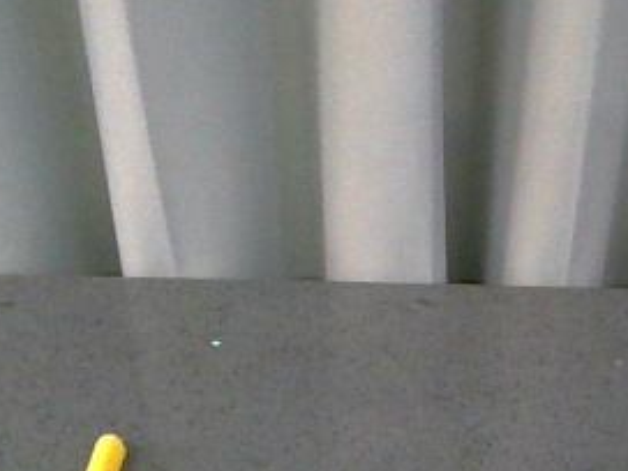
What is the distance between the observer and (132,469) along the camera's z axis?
48.6 centimetres

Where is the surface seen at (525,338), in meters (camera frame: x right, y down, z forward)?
(0.138, 0.067, 0.590)

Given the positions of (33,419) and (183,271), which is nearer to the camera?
(33,419)

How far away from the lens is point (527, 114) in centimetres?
60.2

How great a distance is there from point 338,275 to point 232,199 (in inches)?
3.71

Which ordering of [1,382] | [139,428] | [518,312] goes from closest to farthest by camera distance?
1. [139,428]
2. [1,382]
3. [518,312]

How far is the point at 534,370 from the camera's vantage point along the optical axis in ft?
1.815

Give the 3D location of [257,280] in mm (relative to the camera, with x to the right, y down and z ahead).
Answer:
(-39, 33, 669)

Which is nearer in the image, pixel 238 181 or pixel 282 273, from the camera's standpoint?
pixel 238 181

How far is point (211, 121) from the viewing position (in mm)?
623

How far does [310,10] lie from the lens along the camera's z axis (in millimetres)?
599

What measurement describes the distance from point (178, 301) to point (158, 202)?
0.223ft

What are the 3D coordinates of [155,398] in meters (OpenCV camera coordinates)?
(-0.090, 0.095, 0.544)

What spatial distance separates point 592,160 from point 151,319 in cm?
31.0

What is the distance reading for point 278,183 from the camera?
2.196 ft

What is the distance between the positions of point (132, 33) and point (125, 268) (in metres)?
0.186

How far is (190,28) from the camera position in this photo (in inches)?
23.26

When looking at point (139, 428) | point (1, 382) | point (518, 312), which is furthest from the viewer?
point (518, 312)

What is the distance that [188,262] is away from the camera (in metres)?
0.663

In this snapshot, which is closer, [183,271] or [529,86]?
[529,86]

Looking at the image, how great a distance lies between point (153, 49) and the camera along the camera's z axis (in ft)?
1.920

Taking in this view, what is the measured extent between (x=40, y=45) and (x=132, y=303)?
0.177m

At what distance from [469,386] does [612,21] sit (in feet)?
0.790
